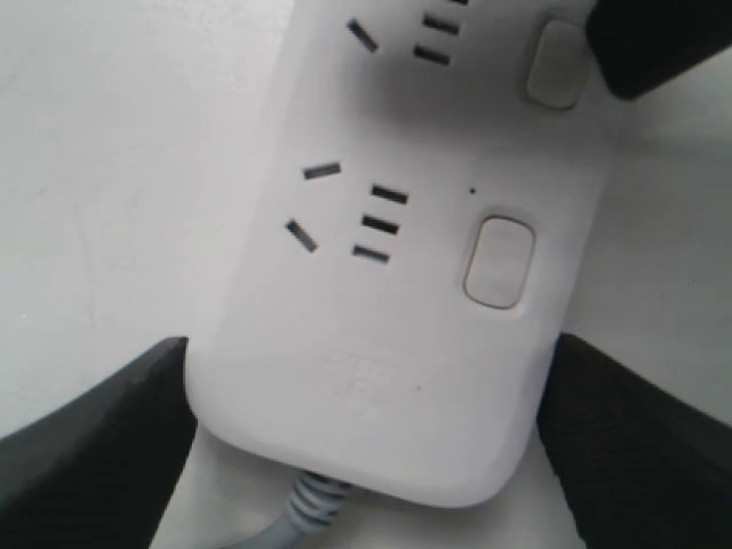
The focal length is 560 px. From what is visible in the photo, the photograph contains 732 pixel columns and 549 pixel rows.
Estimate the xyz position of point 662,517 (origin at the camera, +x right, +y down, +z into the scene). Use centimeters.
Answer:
(4.1, 3.7, 7.8)

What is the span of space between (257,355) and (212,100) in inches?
2.69

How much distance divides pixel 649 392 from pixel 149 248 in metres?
0.11

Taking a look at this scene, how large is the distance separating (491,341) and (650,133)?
75mm

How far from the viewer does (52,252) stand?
0.452 feet

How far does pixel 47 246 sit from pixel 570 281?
0.395 feet

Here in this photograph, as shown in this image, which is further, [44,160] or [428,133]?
[44,160]

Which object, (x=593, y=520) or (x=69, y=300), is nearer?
(x=593, y=520)

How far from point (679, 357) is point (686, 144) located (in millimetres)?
54

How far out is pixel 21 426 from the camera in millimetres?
136

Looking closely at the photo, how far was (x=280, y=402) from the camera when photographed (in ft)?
0.35

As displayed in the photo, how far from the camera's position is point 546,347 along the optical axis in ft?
0.36

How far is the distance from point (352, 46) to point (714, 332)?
11.4 cm

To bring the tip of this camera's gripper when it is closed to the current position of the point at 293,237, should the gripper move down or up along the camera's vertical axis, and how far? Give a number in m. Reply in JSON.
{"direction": "up", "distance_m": 0.034}

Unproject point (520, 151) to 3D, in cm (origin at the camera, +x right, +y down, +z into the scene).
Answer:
(3.1, -1.9, 11.0)

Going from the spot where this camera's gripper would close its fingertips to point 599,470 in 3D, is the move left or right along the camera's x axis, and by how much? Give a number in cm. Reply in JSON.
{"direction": "right", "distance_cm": 3.9}

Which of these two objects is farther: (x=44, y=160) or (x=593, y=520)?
(x=44, y=160)

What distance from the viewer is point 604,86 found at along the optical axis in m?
0.11

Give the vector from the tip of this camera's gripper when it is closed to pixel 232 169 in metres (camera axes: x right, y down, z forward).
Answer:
(-0.034, -0.051, 0.020)

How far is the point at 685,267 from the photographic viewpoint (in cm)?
14.4

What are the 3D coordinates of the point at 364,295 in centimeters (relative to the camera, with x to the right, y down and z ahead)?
(0.0, 0.9, 10.8)

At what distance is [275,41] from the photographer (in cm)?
14.1

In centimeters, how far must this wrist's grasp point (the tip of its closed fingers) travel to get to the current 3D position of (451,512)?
4.3

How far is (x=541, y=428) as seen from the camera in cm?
12.1

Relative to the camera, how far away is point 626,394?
3.57 inches
